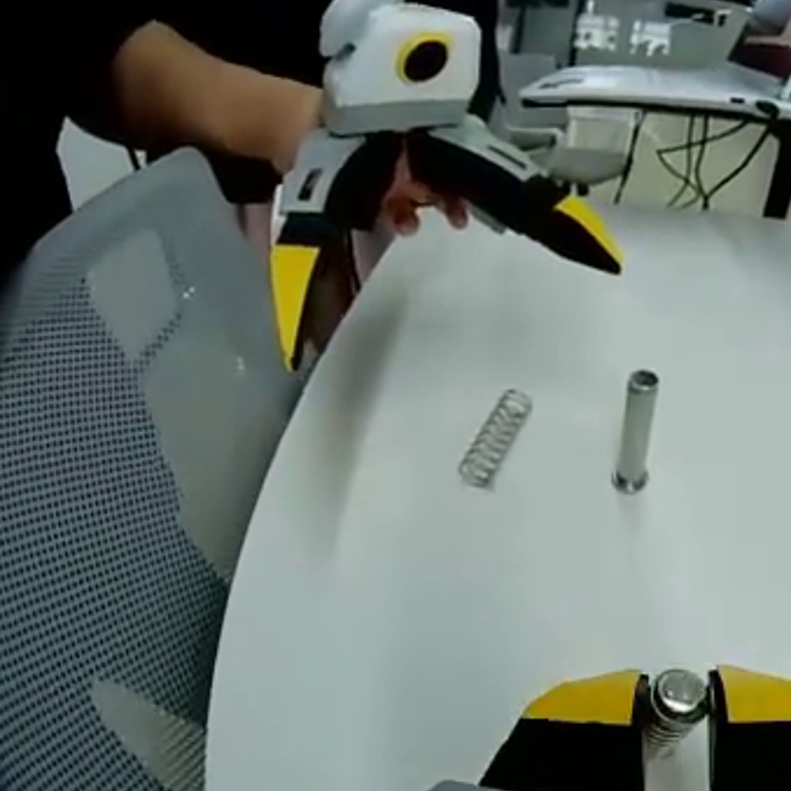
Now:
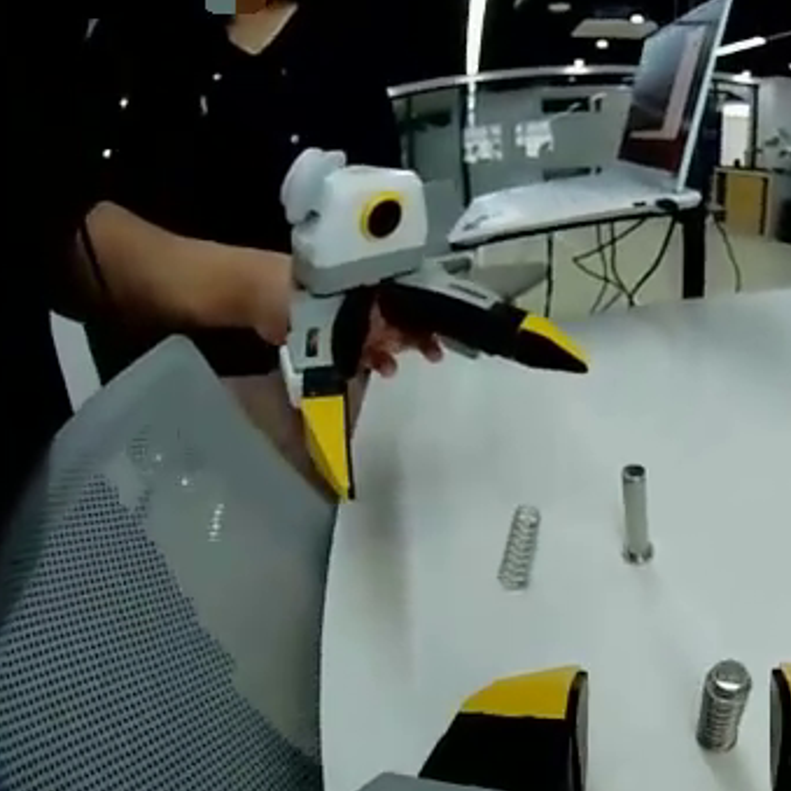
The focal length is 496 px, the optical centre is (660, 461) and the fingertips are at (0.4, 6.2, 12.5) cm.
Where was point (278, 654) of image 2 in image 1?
[230, 487]
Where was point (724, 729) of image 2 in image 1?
[665, 743]
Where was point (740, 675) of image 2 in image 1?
[692, 695]
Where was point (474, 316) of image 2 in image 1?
[508, 186]
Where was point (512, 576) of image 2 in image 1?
[477, 470]
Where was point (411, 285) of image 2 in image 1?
[446, 140]
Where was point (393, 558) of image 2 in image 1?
[354, 421]
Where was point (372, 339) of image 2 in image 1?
[395, 191]
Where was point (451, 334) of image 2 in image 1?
[479, 203]
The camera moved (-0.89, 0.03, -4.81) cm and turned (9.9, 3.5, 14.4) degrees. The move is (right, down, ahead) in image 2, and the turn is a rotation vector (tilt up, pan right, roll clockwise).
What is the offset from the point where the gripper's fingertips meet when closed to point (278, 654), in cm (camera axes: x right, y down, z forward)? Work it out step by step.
Match in image 1: (230, 487)
Lens distortion: too large to triangulate
Depth by eye ≈ 19.0 cm
Right of the camera ≈ -20.3 cm
Down from the camera ≈ 10.3 cm
From the fingertips = (right, down, depth) − fingertips = (-20.3, 10.3, 19.0) − (0.4, 6.2, 12.5) = (-20.7, 4.1, 6.5) cm
Is that point where the fingertips would close? no
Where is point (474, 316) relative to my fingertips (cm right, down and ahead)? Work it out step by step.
Match in image 1: (508, 186)
Lens distortion: too large to triangulate
Depth by eye ≈ 23.7 cm
Right of the camera ≈ -9.7 cm
Down from the camera ≈ -7.5 cm
From the fingertips = (right, down, depth) − fingertips = (-9.7, -7.5, 23.7) − (0.4, 6.2, 12.5) = (-10.1, -13.7, 11.2) cm
Is that point where the fingertips would close? no
